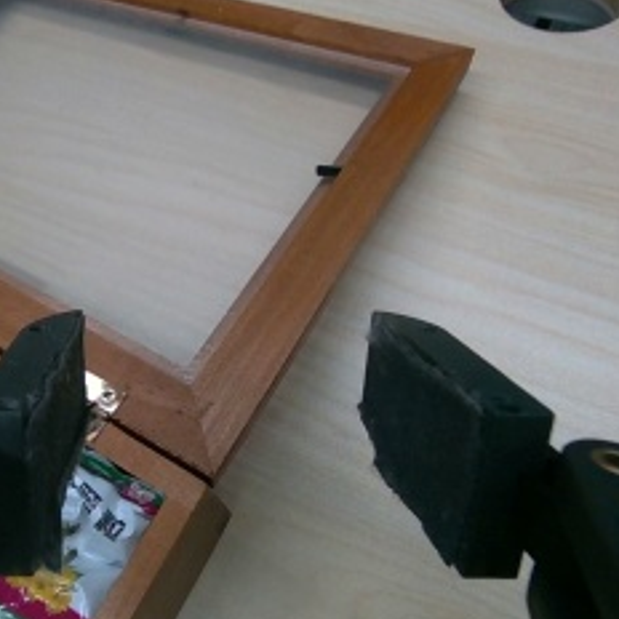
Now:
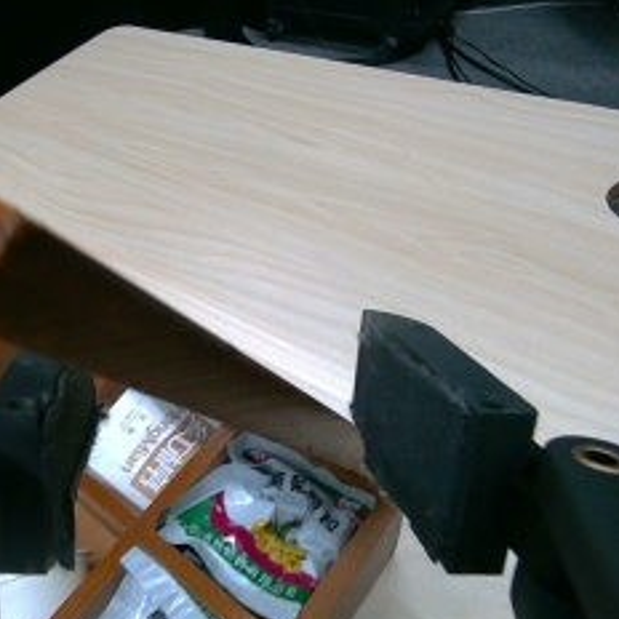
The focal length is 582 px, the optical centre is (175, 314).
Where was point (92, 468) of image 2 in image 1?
out of view
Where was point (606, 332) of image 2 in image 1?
[496, 180]
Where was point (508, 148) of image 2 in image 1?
out of view
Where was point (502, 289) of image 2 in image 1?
hidden
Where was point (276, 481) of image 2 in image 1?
hidden
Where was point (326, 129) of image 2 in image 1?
out of view
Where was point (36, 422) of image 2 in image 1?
on the gripper
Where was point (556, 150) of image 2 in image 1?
out of view
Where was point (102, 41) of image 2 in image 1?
out of view
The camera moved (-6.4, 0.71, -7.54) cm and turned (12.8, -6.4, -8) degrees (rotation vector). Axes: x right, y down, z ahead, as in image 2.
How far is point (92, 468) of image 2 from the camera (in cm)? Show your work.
In image 1: out of view, so can't triangulate
Estimated depth ≈ 24.2 cm
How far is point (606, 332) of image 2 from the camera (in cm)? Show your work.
In image 1: (496, 180)
Lens distortion: small
Without the rotation = (496, 180) rotated by (-12.8, 6.4, 8) degrees = (587, 360)
Shift in y = 360 − 332 = 28 px
Pixels from centre = 360 − 314 = 46 px
Depth = (focal length × move down − pixels from centre × move ahead) / shift = (582 × 0.71 − 46 × (-7.54)) / 28 = (413.22 − (-346.84)) / 28 = 760.06 / 28 = 27.1 cm
